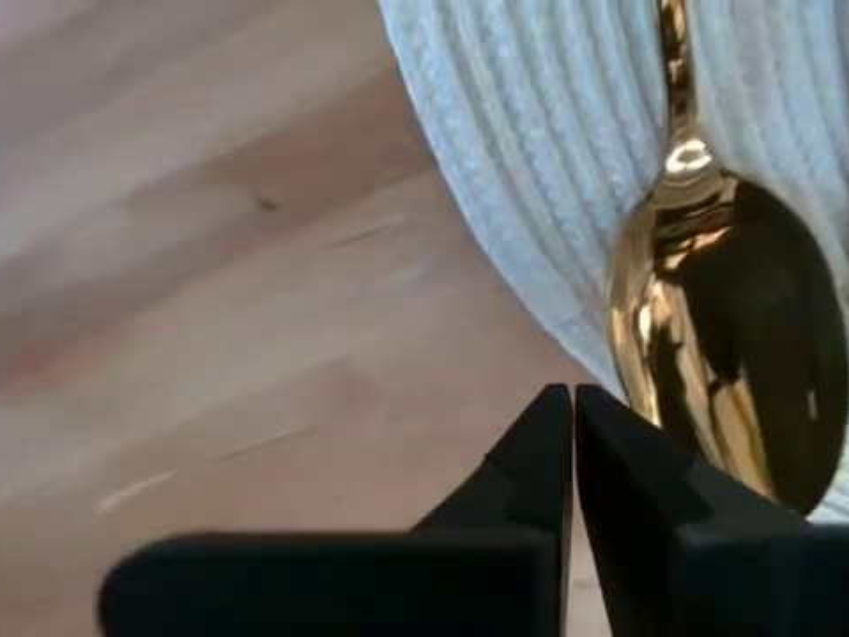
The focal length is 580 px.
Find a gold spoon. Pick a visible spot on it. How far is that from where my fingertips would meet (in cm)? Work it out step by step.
Where the fingertips would meet: at (566, 415), depth: about 10.9 cm
Gold spoon: at (727, 345), depth: about 11.4 cm
Ahead = object depth - fingertip depth = 11.4 - 10.9 = 0.5 cm
Right of the fingertips: about 3.3 cm
Down from the fingertips: about -1.3 cm
Straight-line distance = sqrt(ahead^2 + right^2 + down^2) = sqrt(0.5^2 + 3.3^2 + (-1.3)^2) = 3.6 cm
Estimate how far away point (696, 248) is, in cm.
10.8
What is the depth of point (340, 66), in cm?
9.4
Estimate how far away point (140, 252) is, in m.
0.105
